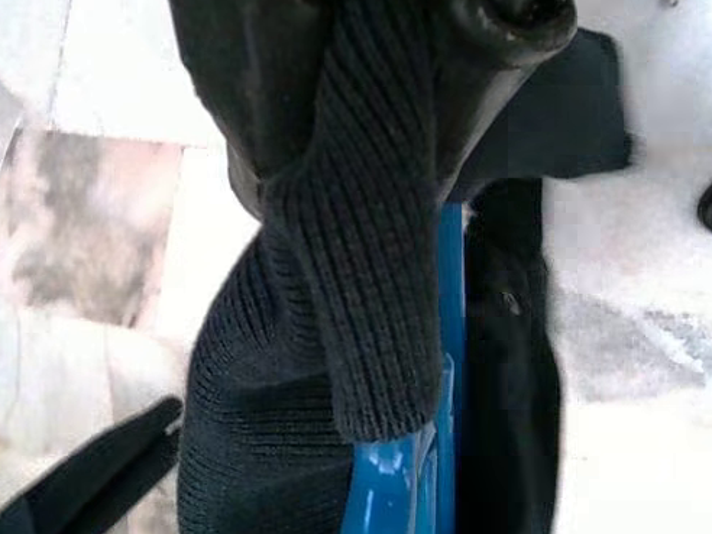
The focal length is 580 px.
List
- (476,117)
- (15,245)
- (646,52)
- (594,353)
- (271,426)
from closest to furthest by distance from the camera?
(476,117)
(271,426)
(646,52)
(594,353)
(15,245)

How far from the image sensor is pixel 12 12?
813 millimetres

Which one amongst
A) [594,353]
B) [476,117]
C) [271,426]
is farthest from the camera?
[594,353]

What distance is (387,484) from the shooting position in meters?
0.090

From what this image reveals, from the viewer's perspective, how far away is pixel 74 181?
86.4 cm

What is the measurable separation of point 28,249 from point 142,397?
31.0 cm

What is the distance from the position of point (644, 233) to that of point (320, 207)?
720 millimetres

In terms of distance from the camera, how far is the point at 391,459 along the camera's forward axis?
0.286ft

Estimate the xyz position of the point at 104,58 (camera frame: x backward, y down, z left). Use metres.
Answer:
(-0.798, -0.299, 0.360)

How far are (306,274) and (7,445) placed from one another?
4.061ft

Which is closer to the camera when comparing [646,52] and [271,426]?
[271,426]

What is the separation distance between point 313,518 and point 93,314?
919mm

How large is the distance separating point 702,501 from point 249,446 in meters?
0.883

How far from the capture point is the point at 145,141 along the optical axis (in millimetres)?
818

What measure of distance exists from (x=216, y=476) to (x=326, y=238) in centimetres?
7.5

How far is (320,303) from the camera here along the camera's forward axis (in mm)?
64

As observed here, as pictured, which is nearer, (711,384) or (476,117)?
(476,117)

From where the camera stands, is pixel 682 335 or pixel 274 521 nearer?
pixel 274 521

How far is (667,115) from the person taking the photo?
2.115 ft

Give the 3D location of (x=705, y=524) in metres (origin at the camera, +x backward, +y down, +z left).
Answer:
(-0.800, 0.345, -0.467)

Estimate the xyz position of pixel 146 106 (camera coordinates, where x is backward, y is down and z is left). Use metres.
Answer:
(-0.802, -0.230, 0.299)

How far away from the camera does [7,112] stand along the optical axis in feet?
2.816

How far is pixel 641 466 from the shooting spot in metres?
0.799
